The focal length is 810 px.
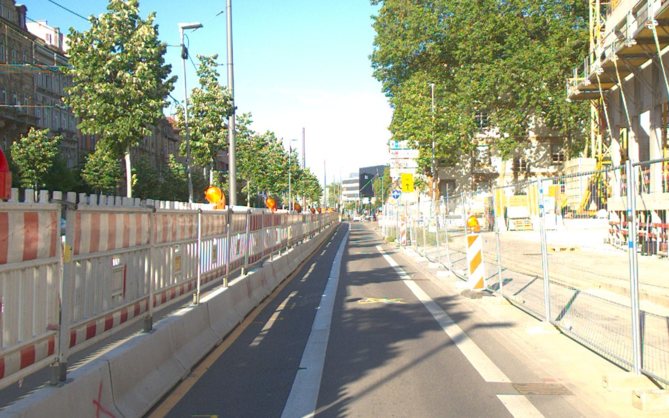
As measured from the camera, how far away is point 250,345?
9743 millimetres

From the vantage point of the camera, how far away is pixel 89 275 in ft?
17.4

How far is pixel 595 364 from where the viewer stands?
8526 mm

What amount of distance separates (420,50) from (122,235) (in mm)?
68154

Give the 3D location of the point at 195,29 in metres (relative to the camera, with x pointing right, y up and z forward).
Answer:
(-3.80, 4.69, 22.46)

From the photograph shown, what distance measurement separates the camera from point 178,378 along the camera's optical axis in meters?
7.30

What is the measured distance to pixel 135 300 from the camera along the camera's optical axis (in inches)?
254

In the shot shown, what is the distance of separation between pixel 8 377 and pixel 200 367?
4273 millimetres

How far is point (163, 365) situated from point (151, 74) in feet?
36.9

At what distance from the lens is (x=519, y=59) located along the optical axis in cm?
6176

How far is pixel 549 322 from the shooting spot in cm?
1075

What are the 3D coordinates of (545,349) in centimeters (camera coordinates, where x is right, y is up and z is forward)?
(250, -159, 946)

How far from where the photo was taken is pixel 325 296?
15.6 m

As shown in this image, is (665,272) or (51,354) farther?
(665,272)

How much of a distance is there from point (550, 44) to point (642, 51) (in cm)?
3383

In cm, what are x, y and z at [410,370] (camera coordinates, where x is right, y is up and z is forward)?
(77, -157, 825)

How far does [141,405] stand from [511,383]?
3414 millimetres

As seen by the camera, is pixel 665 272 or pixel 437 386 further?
pixel 665 272

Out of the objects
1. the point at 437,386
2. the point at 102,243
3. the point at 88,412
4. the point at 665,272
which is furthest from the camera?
the point at 665,272

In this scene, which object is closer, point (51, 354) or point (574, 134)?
point (51, 354)

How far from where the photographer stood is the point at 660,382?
725 centimetres

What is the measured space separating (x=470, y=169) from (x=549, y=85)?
1116cm

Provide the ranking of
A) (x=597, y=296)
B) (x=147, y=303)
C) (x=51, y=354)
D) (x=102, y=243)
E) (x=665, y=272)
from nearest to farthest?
(x=51, y=354), (x=102, y=243), (x=147, y=303), (x=597, y=296), (x=665, y=272)
